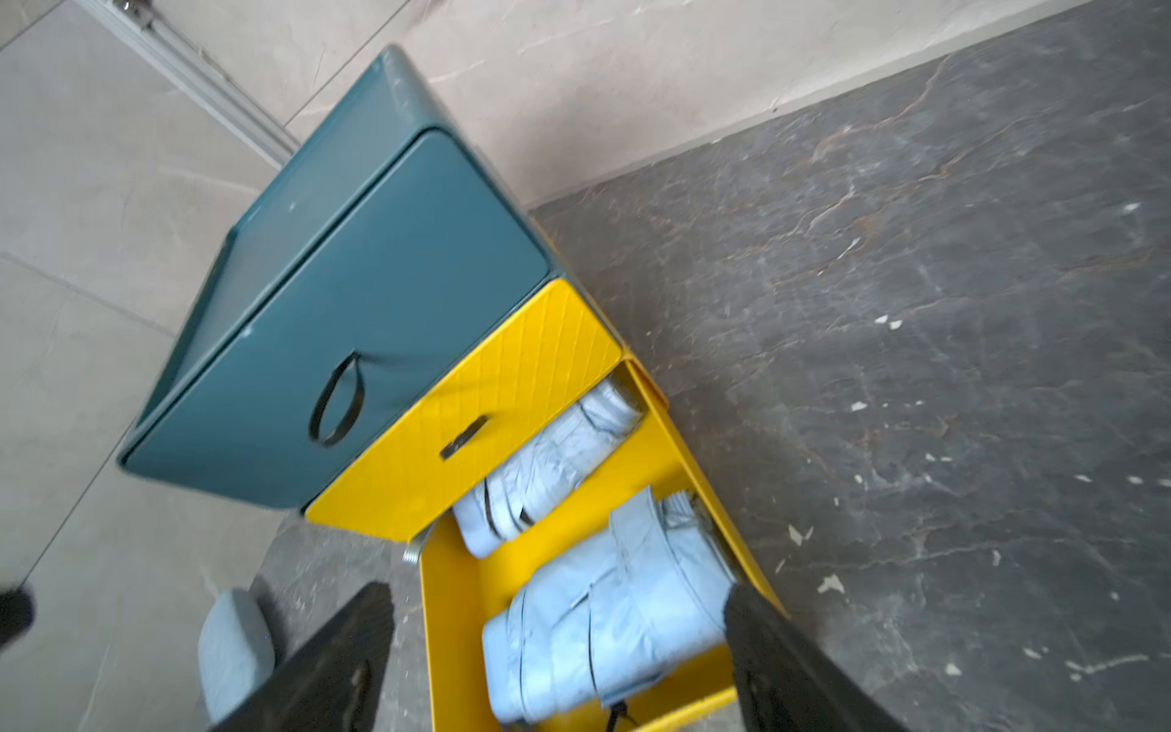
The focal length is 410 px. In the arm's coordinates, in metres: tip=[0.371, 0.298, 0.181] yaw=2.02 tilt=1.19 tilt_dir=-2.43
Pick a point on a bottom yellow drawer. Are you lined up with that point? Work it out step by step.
Bottom yellow drawer: pixel (469, 588)
Going straight down, the gripper lands at: (720, 648)
Error right in the picture ≈ -0.174 m
Error up in the picture ≈ 0.042 m
Picture right, in the arm's axes = (cos(yaw), sin(yaw)) = (cos(2.02), sin(2.02)) = (-0.434, 0.901)
Picture up, in the arm's axes = (-sin(yaw), cos(yaw)) = (-0.901, -0.434)
Move = error right × picture right + error up × picture up = -0.174 × (-0.434, 0.901) + 0.042 × (-0.901, -0.434) = (0.038, -0.175) m
Goal = tip + move = (0.371, 0.298) + (0.038, -0.175) = (0.409, 0.123) m
Length of the move = √(0.038² + (-0.175)²) = 0.179 m
Lined up (within 0.02 m)? 0.179 ≥ 0.02, so no
